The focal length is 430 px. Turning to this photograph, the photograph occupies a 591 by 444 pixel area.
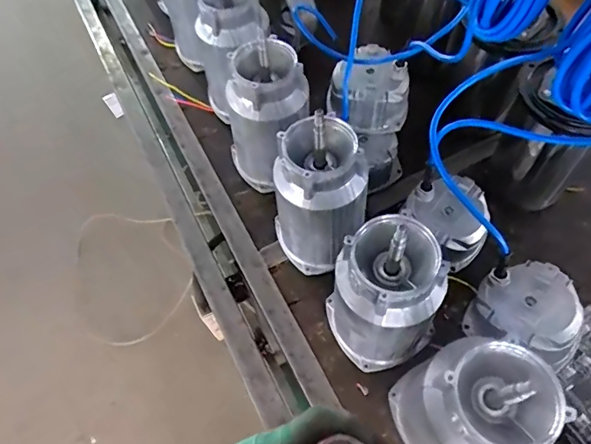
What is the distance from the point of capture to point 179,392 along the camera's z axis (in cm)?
183.6

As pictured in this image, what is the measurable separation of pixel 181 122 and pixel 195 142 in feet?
0.34

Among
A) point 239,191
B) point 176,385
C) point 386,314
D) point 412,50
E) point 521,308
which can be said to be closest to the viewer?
point 386,314

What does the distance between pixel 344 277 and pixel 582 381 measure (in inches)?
13.80

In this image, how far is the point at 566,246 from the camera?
25.81 inches

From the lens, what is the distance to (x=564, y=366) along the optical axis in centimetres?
55.1

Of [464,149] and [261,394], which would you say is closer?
[261,394]

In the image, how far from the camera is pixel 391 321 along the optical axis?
44.4cm

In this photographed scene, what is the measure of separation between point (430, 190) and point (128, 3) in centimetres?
84.3

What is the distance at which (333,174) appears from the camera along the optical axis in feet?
1.61

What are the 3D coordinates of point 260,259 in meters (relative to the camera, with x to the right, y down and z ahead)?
(-0.055, 0.058, 0.675)

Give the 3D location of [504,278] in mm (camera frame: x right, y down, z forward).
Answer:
(265, 71, 548)

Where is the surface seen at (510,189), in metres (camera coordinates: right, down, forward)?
(0.347, -0.053, 0.696)

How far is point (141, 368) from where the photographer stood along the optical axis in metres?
1.95

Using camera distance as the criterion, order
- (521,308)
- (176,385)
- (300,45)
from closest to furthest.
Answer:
1. (521,308)
2. (300,45)
3. (176,385)

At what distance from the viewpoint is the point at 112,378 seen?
81.70 inches

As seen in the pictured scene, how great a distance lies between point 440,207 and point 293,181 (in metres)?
0.24

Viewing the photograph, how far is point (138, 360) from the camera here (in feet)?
6.46

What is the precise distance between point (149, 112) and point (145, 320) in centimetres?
98.5

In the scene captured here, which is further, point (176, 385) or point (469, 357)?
point (176, 385)

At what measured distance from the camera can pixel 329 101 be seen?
2.384 ft

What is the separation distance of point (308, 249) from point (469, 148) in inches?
14.41

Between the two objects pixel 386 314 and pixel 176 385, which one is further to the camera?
pixel 176 385
